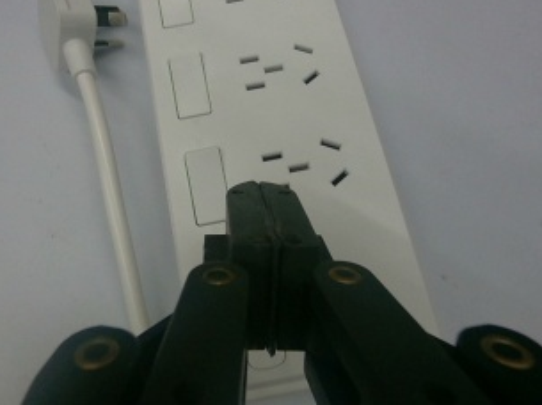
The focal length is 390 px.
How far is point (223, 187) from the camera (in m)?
0.144
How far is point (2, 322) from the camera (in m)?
0.160
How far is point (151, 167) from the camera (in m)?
0.175
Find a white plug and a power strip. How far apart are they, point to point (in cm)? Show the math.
White plug: pixel (70, 16), depth ≈ 15.7 cm
Power strip: pixel (263, 118), depth ≈ 15.0 cm
Gap across the image ≈ 8.9 cm
Depth gap = 15.7 - 15.0 = 0.7 cm
Total distance = √(gap across the image² + depth gap²) = √(8.9² + 0.7²) = 8.9 cm
